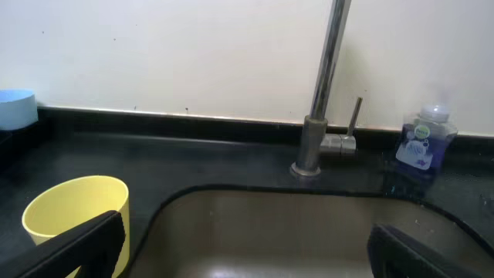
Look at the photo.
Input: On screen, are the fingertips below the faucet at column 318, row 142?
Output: Yes.
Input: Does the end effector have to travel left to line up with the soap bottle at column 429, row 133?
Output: no
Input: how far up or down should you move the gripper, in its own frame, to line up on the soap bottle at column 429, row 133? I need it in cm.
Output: It's 11.2 centimetres down.
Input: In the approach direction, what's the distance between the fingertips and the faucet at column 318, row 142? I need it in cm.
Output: Roughly 28.2 centimetres ahead of the tips.
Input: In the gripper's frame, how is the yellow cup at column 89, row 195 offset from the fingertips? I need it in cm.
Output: Move the gripper 15.6 centimetres left, 8.7 centimetres down and 11.9 centimetres forward.
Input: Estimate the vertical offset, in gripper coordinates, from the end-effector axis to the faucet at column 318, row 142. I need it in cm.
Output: For the arm to point straight at the faucet at column 318, row 142, its up/down shift in gripper coordinates is 11.4 centimetres down.
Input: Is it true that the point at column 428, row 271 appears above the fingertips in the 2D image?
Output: No.
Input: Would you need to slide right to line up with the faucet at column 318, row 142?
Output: yes
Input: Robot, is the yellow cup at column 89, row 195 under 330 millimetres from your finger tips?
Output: yes
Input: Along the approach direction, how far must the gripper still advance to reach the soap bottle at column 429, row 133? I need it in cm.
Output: Roughly 31.3 centimetres.
